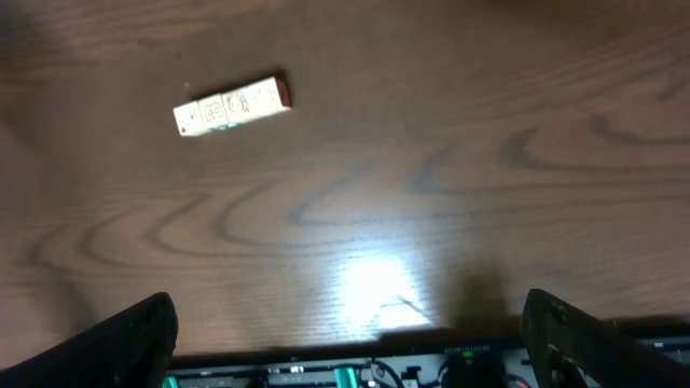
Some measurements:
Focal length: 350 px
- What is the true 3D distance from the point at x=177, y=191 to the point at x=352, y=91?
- Roughly 23.9 cm.
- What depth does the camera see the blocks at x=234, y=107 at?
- Roughly 35.3 cm.
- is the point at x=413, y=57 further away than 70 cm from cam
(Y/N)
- N.
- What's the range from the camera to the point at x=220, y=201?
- Roughly 40.7 cm.
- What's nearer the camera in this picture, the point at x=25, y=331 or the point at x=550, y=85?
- The point at x=550, y=85.
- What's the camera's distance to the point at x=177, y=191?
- Roughly 41.7 cm.
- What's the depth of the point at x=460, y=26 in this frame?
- Roughly 32.5 cm.
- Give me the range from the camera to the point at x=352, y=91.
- Roughly 35.5 cm.
